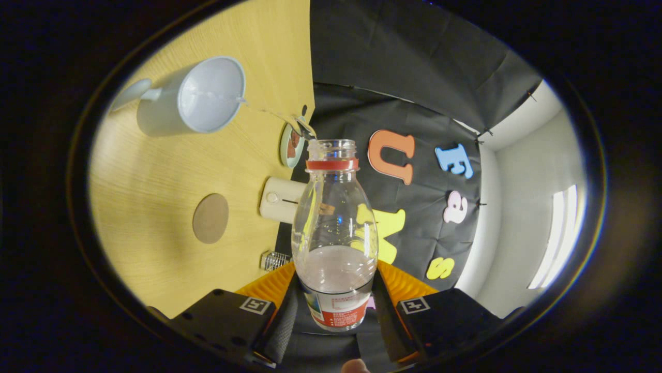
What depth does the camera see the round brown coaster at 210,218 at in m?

0.225 meters.

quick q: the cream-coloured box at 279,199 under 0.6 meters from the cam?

Yes.

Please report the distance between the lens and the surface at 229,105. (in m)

0.100 meters.

